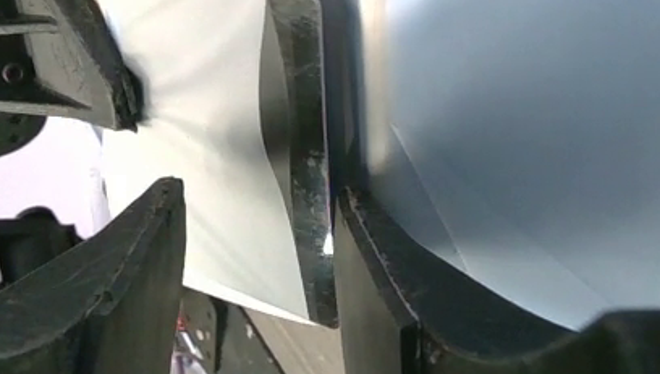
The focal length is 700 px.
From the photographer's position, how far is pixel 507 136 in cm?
11.4

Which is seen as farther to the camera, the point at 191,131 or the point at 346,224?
the point at 191,131

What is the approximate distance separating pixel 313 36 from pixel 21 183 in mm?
752

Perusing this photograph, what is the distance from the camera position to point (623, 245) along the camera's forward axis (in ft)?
0.359

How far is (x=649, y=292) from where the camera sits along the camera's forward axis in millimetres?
110

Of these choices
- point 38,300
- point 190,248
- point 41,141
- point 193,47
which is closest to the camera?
point 38,300

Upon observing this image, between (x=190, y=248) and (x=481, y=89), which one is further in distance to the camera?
(x=190, y=248)

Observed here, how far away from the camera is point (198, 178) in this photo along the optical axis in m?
0.161

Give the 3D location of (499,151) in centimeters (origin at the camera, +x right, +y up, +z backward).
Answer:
(2.7, 0.6, -11.6)

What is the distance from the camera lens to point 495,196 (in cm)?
12.1

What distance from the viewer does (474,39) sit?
0.360 feet

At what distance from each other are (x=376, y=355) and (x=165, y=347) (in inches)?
1.70

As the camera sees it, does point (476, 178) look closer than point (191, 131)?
Yes

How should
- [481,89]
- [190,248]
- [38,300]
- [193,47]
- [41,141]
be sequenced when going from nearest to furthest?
[38,300] → [481,89] → [193,47] → [190,248] → [41,141]

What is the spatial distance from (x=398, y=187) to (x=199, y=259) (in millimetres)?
66

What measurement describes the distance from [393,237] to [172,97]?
0.070m

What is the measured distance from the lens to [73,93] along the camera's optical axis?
0.178m

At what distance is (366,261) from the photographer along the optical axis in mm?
100

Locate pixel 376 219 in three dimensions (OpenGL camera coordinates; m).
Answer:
(0.007, -0.005, -0.115)

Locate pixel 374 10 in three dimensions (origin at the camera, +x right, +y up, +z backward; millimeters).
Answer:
(8, 30, -119)

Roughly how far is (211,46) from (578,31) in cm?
7.1

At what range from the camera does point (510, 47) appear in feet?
0.350

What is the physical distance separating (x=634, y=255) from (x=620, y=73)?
0.028 m
